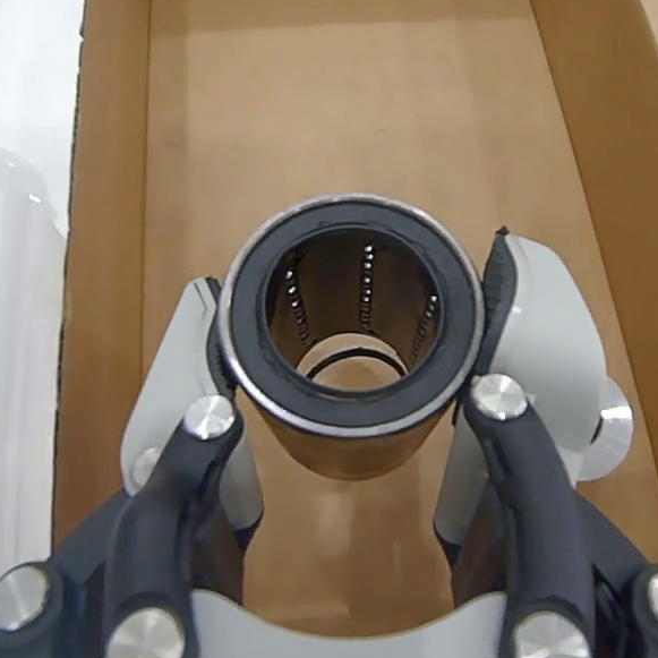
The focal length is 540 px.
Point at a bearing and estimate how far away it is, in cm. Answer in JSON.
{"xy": [351, 409], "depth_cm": 9.9}
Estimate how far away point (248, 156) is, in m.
0.250
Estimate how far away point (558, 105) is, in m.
0.270
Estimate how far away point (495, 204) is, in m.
0.250
